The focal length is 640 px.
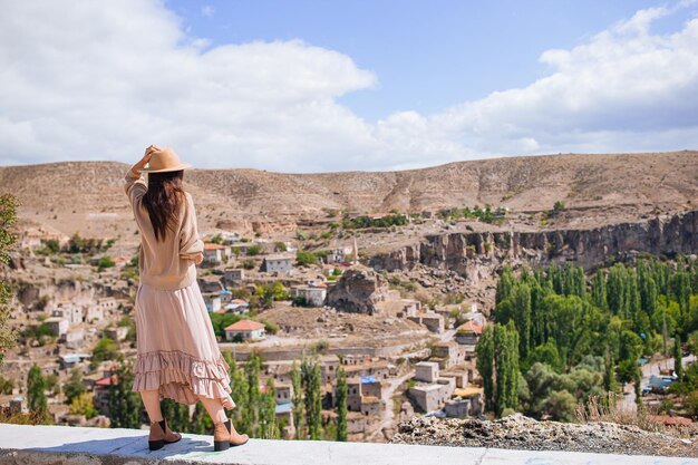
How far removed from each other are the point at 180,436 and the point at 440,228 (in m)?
54.5

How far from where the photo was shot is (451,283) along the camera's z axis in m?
48.1

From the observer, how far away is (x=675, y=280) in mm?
38125

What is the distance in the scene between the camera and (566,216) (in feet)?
204

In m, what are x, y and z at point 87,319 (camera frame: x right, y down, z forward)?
(-14.55, 4.84, 35.47)

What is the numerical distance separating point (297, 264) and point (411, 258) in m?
9.75

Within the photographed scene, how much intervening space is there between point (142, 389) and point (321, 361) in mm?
22752

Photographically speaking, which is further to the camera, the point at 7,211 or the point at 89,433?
the point at 7,211

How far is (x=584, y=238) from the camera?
56938 mm

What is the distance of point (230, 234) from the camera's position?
192 feet

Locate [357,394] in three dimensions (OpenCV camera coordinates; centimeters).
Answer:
(29, 569, 2244)

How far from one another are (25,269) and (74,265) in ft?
30.5

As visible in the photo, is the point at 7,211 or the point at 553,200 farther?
the point at 553,200

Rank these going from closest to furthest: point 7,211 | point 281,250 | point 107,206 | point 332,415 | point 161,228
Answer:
1. point 161,228
2. point 7,211
3. point 332,415
4. point 281,250
5. point 107,206

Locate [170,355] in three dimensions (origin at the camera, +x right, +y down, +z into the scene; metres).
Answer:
(-1.01, 0.69, 3.59)

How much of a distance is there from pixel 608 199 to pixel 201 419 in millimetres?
57613

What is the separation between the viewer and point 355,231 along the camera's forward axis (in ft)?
189

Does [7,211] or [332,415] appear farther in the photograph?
[332,415]

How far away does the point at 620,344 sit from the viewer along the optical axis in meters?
27.3

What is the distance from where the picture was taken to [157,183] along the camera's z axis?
12.0 ft

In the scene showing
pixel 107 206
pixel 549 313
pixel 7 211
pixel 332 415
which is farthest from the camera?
pixel 107 206

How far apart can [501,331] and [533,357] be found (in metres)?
4.63

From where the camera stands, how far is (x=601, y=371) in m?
23.8
